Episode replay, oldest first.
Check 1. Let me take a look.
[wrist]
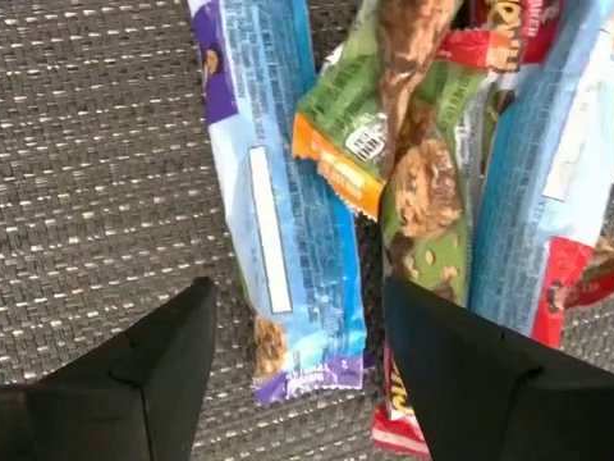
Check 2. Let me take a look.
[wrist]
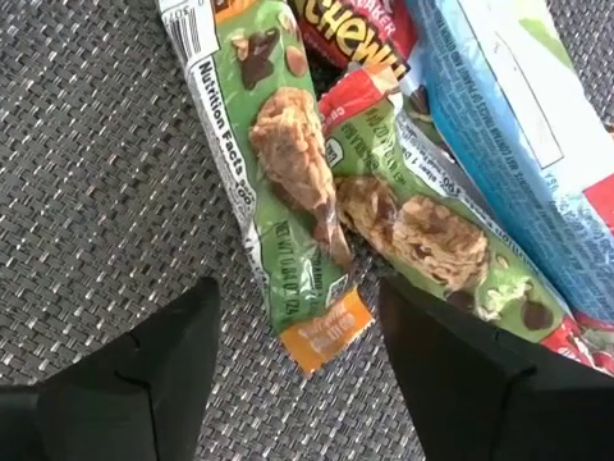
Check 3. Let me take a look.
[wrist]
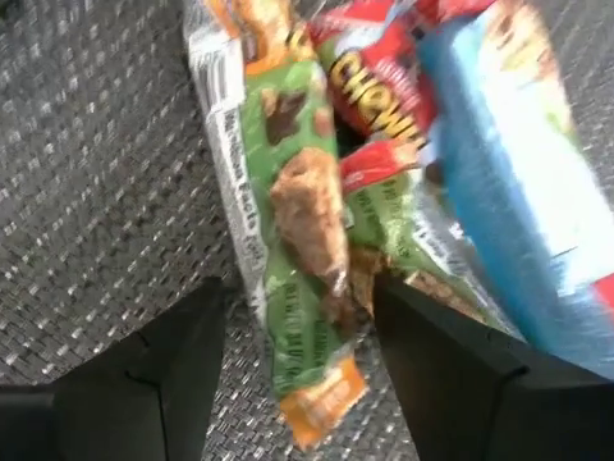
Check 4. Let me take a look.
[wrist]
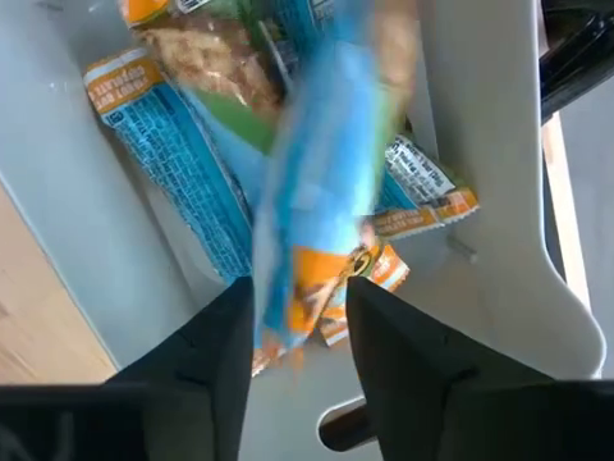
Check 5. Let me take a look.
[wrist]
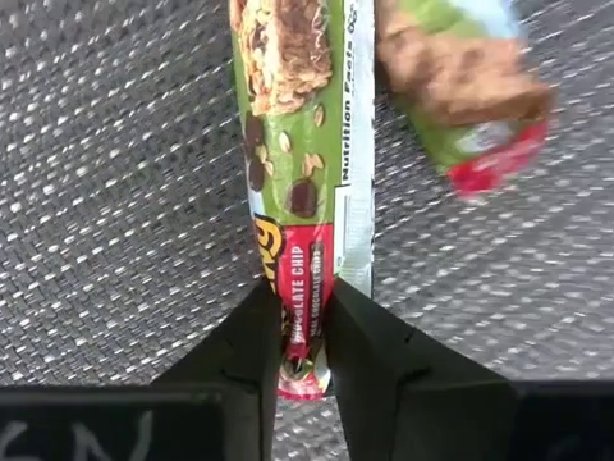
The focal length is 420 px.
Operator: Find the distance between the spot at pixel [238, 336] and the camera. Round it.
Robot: Approx. 7 cm.
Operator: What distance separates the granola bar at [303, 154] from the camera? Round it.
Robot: Approx. 9 cm.
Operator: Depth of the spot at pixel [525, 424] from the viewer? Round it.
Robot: Approx. 4 cm.
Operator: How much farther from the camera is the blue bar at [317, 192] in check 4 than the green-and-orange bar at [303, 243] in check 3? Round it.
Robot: 3 cm.
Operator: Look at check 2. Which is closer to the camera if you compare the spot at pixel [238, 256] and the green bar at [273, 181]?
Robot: The green bar at [273, 181].
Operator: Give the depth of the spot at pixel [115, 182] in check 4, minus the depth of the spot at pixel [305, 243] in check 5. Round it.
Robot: 5 cm.
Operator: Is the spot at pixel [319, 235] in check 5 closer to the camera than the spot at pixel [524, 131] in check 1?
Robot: Yep.
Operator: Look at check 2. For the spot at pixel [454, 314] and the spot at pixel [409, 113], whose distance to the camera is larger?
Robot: The spot at pixel [409, 113].
